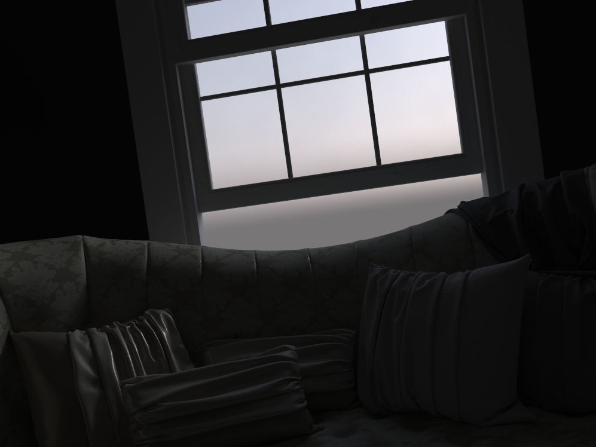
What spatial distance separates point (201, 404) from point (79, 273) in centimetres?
76

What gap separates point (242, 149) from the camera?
2606 millimetres

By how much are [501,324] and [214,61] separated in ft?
6.05

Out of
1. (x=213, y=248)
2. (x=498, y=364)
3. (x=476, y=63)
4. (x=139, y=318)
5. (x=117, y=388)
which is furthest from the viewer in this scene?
(x=476, y=63)

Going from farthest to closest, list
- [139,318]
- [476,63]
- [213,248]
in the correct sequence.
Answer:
1. [476,63]
2. [213,248]
3. [139,318]

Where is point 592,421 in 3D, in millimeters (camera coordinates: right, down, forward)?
(757, 510, 1353)

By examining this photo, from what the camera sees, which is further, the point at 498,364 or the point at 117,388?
the point at 117,388

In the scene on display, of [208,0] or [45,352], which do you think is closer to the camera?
[45,352]

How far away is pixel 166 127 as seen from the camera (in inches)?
99.5

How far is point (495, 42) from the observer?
7.78ft

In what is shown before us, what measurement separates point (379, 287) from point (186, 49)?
1.54 m

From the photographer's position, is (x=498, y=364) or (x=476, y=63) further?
(x=476, y=63)

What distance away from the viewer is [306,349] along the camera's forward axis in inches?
68.6

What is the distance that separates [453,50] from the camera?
97.4 inches

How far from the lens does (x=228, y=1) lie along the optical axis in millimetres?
2545

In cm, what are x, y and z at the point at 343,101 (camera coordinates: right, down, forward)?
(22, -58, 255)

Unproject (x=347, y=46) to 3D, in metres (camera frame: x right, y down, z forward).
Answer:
(0.24, -0.84, 2.55)

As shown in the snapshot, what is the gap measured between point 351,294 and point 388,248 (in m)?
0.23

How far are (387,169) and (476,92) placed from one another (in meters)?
0.52

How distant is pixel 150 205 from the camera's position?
2541 millimetres

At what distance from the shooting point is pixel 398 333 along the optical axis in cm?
158

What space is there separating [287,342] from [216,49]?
4.83 feet

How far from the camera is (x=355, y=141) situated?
2550mm
